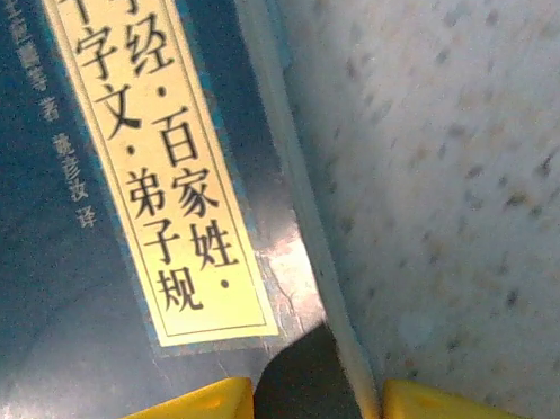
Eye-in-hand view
Length of the straight line joining the spot at pixel (161, 390) and the spot at pixel (410, 335)?
(A) 25.9 cm
(B) 54.8 cm
(C) 12.3 cm
(D) 5.8 cm
-> D
For this image, determine the depth of the spot at pixel (410, 335).
(A) 14.4 cm
(B) 8.8 cm
-> B
Compare the spot at pixel (161, 390) with the spot at pixel (547, 113): which one is closer to the camera?
(A) the spot at pixel (547, 113)
(B) the spot at pixel (161, 390)
-> A
